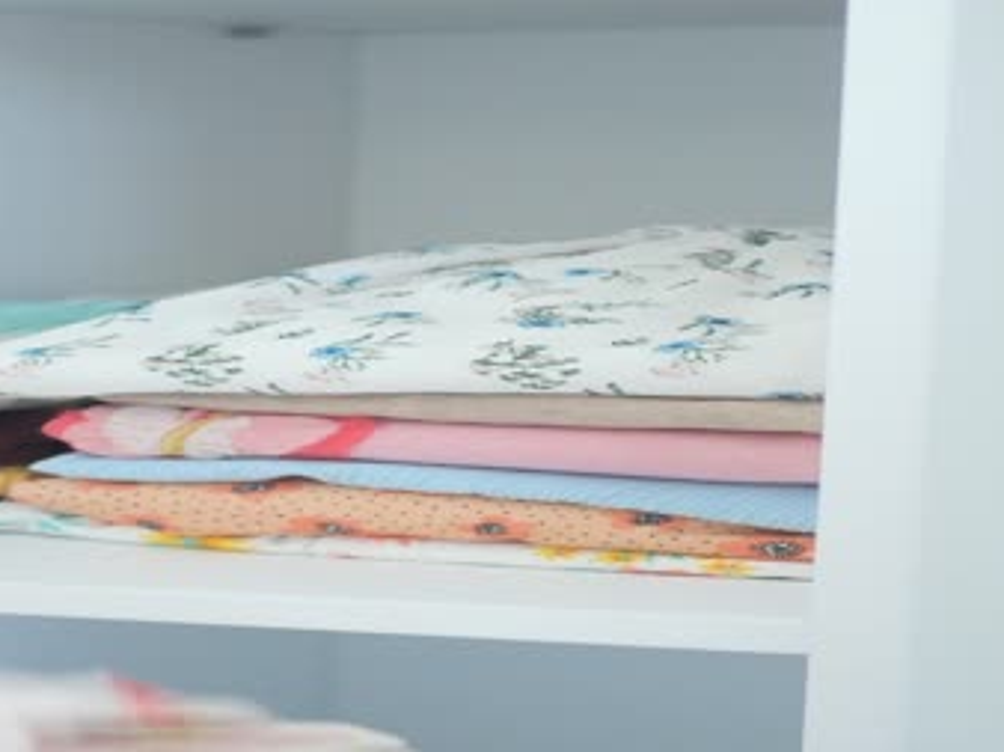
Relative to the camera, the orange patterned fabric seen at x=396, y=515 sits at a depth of 1.21 meters.
